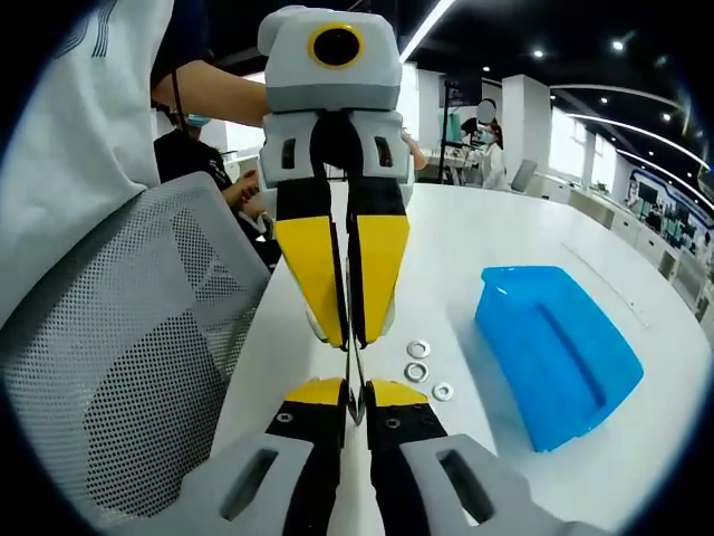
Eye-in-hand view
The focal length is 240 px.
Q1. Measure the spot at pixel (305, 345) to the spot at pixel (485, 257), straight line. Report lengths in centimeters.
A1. 28.6 centimeters

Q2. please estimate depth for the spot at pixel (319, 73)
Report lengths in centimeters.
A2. 9.1 centimeters

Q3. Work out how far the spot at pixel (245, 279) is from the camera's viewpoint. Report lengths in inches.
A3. 10.3 inches

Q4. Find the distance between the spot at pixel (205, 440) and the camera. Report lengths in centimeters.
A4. 14.2 centimeters

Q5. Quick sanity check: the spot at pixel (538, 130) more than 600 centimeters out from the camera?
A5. No

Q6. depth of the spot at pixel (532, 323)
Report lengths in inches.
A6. 7.9 inches

